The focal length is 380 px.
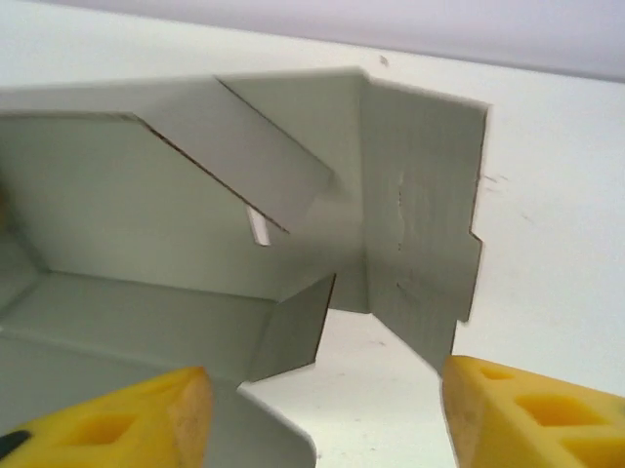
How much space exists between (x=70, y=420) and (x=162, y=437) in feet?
0.055

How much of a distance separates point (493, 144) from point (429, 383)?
0.265 m

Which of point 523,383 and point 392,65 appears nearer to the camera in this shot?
point 523,383

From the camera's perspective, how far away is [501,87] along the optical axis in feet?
1.484

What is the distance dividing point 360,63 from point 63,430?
46.1 cm

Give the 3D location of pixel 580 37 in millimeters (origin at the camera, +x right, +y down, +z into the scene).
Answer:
(319, -235, 453)

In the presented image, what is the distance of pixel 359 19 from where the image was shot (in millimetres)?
455

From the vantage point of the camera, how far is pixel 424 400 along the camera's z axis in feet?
0.966

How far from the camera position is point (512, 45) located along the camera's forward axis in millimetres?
470

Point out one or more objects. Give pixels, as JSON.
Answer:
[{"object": "grey paper box", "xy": [195, 224]}]

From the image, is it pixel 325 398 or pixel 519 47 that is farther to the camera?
pixel 519 47

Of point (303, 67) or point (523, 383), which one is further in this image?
point (303, 67)

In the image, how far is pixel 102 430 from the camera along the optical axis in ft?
0.240

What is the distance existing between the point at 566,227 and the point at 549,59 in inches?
9.69

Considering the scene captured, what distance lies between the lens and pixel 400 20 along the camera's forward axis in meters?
0.454

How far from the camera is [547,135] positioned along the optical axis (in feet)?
1.401

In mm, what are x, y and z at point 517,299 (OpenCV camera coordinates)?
(181, 59, 338)

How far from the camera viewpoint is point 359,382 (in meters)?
0.296
